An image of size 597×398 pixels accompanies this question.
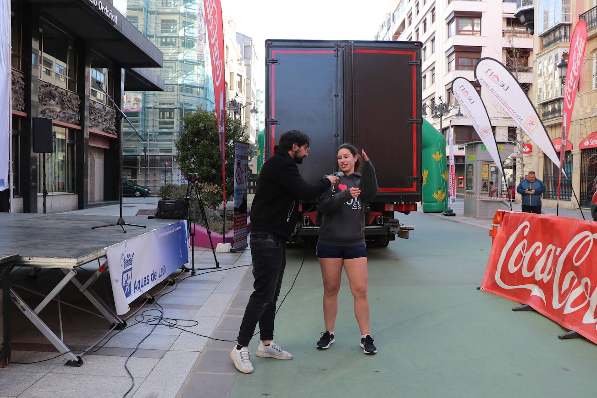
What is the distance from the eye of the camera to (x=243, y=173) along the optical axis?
32.5ft

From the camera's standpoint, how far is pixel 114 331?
4612 mm

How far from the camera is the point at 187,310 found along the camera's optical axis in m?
5.42

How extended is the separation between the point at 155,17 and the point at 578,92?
99.9 ft

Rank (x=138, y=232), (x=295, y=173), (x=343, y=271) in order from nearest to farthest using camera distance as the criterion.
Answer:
(x=295, y=173) → (x=138, y=232) → (x=343, y=271)

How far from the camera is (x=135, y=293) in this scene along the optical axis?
490 centimetres

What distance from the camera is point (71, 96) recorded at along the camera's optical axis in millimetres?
18555

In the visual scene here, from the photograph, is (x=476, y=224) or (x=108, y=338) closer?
(x=108, y=338)

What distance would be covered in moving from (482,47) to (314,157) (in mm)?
41388

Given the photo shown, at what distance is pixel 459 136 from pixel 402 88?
3754 centimetres

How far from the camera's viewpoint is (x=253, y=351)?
4.25m

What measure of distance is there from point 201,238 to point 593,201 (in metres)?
11.7

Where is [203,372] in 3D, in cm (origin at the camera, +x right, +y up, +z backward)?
(-71, -130, -367)

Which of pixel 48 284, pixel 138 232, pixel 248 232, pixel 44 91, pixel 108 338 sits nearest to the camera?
pixel 108 338

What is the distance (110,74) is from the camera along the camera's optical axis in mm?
23033

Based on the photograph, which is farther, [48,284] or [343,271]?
[343,271]

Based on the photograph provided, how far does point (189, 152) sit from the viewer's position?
50.8 ft

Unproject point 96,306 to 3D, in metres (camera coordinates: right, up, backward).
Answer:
(-1.89, -1.00, -4.58)

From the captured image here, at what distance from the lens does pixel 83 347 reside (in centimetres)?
414

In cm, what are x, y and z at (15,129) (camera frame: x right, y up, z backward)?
(-853, 209, -1483)

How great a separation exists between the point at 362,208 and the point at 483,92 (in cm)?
4527

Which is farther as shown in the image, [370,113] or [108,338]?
[370,113]

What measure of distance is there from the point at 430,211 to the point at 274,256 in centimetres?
1348
